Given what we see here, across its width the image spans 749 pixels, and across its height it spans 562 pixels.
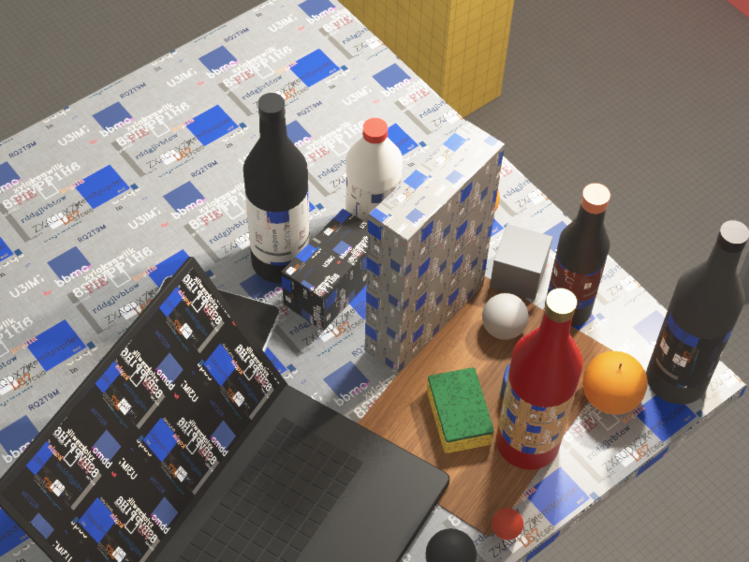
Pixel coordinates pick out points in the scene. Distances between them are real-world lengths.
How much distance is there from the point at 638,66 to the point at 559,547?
3.919 feet

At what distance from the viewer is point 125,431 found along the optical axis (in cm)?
150.5

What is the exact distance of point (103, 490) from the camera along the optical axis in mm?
1488

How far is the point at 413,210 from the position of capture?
148.5 cm

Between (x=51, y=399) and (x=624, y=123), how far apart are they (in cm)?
173.9

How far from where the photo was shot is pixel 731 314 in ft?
5.02

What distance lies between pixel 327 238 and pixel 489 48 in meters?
1.30

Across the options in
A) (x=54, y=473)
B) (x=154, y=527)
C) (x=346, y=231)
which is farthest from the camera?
(x=346, y=231)

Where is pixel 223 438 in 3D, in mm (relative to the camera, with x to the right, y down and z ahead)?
(-174, 182, 1603)

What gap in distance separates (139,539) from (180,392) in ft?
0.54

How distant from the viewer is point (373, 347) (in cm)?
168.9

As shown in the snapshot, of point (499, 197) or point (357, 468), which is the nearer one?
point (357, 468)

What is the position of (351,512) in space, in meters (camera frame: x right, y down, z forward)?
(-0.026, 0.263, 1.578)

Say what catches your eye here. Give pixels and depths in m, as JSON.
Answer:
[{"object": "box", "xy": [430, 245], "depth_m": 1.529}, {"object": "sponge", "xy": [460, 410], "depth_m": 1.630}]

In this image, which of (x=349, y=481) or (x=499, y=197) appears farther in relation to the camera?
(x=499, y=197)

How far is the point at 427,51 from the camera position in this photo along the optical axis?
287.5 centimetres

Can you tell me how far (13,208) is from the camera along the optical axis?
1.83 m

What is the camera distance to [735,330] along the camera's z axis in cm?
275.5
